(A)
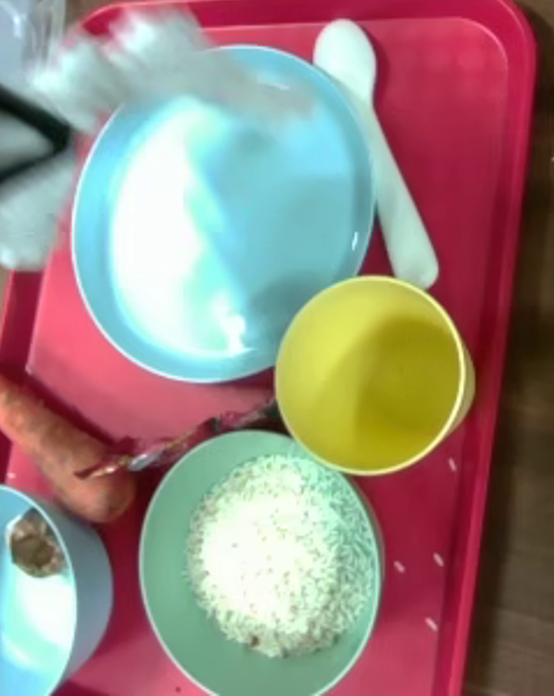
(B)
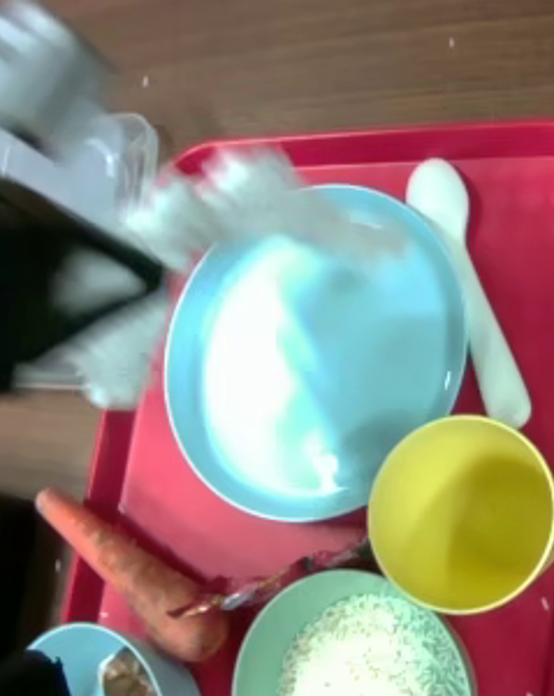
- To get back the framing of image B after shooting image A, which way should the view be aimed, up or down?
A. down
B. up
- B. up
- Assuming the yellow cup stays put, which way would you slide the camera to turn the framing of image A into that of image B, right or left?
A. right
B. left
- B. left
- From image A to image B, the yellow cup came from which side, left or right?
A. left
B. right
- A. left
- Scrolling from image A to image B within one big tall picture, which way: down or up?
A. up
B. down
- A. up
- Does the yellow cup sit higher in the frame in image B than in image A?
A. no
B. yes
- A. no
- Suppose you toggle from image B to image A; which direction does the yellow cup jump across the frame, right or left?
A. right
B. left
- B. left
